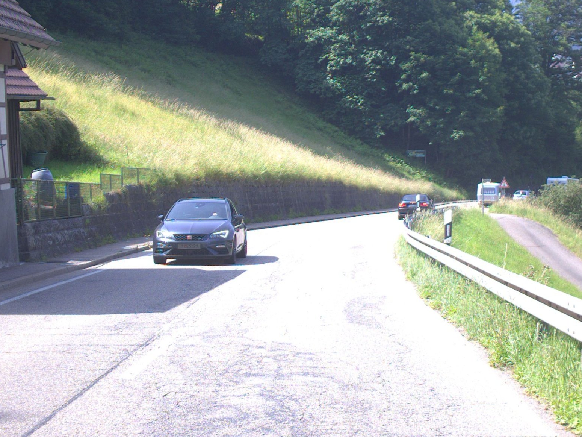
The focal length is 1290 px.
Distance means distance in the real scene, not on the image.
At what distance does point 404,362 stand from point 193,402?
3.02m

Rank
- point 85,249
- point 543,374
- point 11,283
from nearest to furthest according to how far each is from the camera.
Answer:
point 543,374 < point 11,283 < point 85,249

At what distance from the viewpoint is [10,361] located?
11.7 m

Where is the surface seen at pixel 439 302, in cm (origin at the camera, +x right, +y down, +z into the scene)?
(214, 120, 1851)

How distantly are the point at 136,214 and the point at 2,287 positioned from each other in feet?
72.6

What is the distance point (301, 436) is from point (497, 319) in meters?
5.43

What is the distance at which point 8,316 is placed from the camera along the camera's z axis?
16093 millimetres

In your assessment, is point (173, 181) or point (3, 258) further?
point (173, 181)

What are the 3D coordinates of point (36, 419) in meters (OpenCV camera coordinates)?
(-1.71, 1.33, 8.66)

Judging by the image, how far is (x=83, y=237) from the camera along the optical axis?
31.8 meters

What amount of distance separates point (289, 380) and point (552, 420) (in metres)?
2.55

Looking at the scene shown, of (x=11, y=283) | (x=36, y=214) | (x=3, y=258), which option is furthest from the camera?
(x=36, y=214)

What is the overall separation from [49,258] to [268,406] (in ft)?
60.1

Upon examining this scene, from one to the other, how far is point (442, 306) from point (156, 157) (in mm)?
32641

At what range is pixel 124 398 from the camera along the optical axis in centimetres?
968

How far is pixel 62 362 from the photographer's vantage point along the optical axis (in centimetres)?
1155

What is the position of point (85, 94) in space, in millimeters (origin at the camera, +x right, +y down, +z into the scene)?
(-9078, -5416, 56954)

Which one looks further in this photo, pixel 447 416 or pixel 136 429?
pixel 447 416

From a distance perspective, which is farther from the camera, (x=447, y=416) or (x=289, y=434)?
(x=447, y=416)

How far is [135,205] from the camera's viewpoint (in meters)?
41.8

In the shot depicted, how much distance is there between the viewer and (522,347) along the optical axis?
11418 millimetres

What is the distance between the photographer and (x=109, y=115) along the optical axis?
185ft

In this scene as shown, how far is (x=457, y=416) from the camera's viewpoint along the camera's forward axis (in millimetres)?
9075
